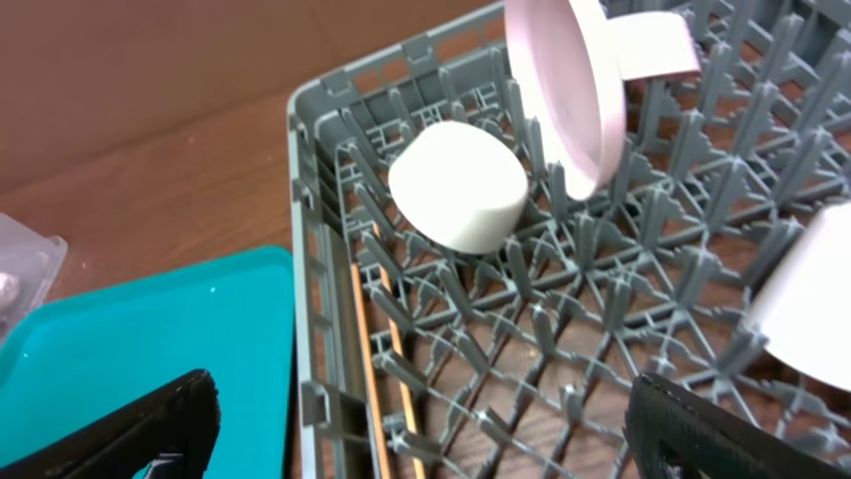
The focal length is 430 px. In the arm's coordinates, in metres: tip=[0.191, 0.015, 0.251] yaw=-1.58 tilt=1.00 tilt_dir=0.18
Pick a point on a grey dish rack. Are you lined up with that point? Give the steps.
Grey dish rack: at (630, 268)
Spot straight below the gripper: (526, 466)
Offset right in the picture ≈ 0.100 m
Offset up in the picture ≈ 0.141 m
Picture right, in the arm's axes = (cos(yaw), sin(yaw)) = (cos(-1.58), sin(-1.58)) = (-0.009, -1.000)
Picture up, in the arm's axes = (-sin(yaw), cos(yaw)) = (1.000, -0.009)
Move = offset right × picture right + offset up × picture up = 0.100 × (-0.009, -1.000) + 0.141 × (1.000, -0.009) = (0.140, -0.101) m
New position = tip + move = (0.191, 0.015) + (0.140, -0.101) = (0.331, -0.086) m
Distance to move = √(0.140² + (-0.101)²) = 0.173 m
Lined up (within 0.02 m)? 0.173 ≥ 0.02, so no
